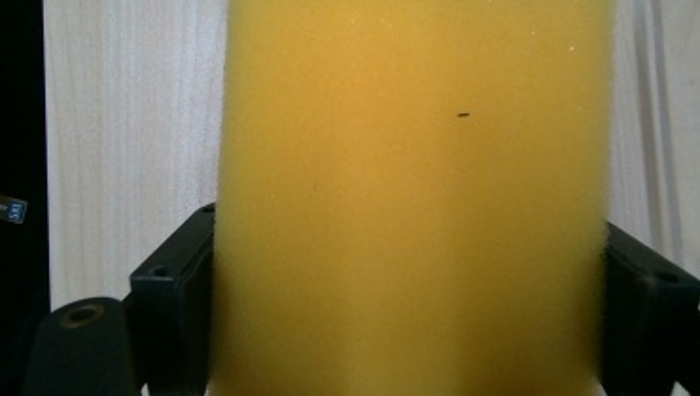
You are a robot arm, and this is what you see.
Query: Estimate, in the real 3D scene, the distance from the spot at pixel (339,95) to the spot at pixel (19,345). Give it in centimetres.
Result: 28 centimetres
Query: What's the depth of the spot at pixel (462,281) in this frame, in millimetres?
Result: 61 millimetres
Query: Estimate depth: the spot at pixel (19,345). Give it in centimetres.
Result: 24 centimetres
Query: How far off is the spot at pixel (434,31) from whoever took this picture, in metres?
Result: 0.06 metres
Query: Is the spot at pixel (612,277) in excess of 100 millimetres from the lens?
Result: no
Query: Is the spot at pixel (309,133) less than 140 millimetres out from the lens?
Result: yes
